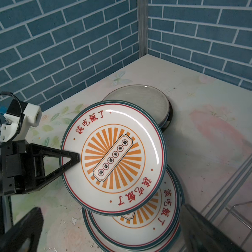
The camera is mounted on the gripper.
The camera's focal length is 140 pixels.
Query: Give the depth of the plate at (113, 159) relative to the camera. Answer in centimeters. Format: JSON
Result: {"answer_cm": 23.1}
Query: In three-dimensional space, how far apart are the plate at (113, 159) and the spot at pixel (249, 126)? Answer in centimeters. Format: JSON
Result: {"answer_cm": 36.8}
Query: How far into the scene is the spot at pixel (114, 175), counting from the camera? Answer in centimeters. Format: JSON
Result: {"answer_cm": 22.2}
Query: Taking depth into account, what's the distance between the spot at pixel (249, 68) and the spot at pixel (215, 17)? Answer in centimeters. Format: JSON
Result: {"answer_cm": 17.7}
Query: distance camera the spot at pixel (113, 212)
Answer in centimeters. Format: JSON
Result: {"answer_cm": 19.9}
